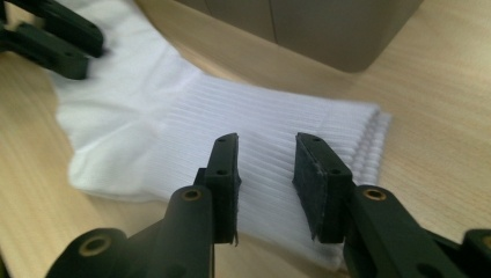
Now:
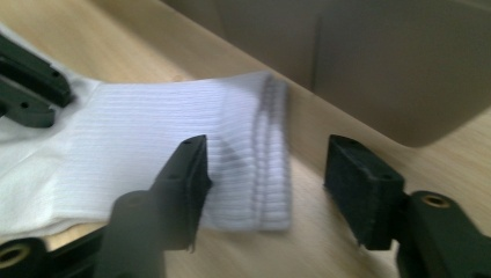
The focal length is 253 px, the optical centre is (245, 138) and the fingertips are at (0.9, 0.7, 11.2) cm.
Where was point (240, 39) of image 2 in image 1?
[220, 11]
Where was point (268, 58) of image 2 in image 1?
[243, 23]
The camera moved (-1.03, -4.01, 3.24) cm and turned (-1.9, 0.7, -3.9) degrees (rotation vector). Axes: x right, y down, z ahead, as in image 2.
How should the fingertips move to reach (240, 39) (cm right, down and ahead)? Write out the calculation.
Match in image 1: (220, 11)
Lens distortion: small
With the camera's turn undone = (220, 11) rotated by (1.9, -0.7, 3.9) degrees = (226, -1)
Shift in y = -1 − 39 = -40 px
Pixels from centre = -1 − 138 = -139 px
Depth = (focal length × move down − pixels from centre × move ahead) ÷ shift = (253 × (-4.01) − (-139) × 3.24) ÷ (-40) = (-1014.53 − (-450.36)) ÷ (-40) = -564.17 ÷ (-40) = 14.1 cm
Right of the camera = (x − centre x) × depth ÷ focal length = (240 − 245) × 14.1 ÷ 253 = -0.3 cm
Down from the camera = (y − centre y) × depth ÷ focal length = (39 − 138) × 14.1 ÷ 253 = -5.5 cm
From the fingertips = (right, down, depth) − fingertips = (-0.3, -5.5, 14.1) − (0.9, 0.7, 11.2) = (-1.2, -6.2, 2.9) cm
If I closed now, would that point be between the fingertips? no
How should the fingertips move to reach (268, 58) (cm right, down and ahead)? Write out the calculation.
Match in image 1: (243, 23)
Lens distortion: small
With the camera's turn undone = (243, 23) rotated by (1.9, -0.7, 3.9) degrees = (248, 13)
Shift in y = 13 − 58 = -45 px
Pixels from centre = 13 − 138 = -125 px
Depth = (focal length × move down − pixels from centre × move ahead) ÷ shift = (253 × (-4.01) − (-125) × 3.24) ÷ (-45) = (-1014.53 − (-405)) ÷ (-45) = -609.53 ÷ (-45) = 13.5 cm
Right of the camera = (x − centre x) × depth ÷ focal length = (268 − 245) × 13.5 ÷ 253 = 1.2 cm
Down from the camera = (y − centre y) × depth ÷ focal length = (58 − 138) × 13.5 ÷ 253 = -4.3 cm
From the fingertips = (right, down, depth) − fingertips = (1.2, -4.3, 13.5) − (0.9, 0.7, 11.2) = (0.3, -5.0, 2.3) cm
If I closed now, would that point be between the fingertips? no
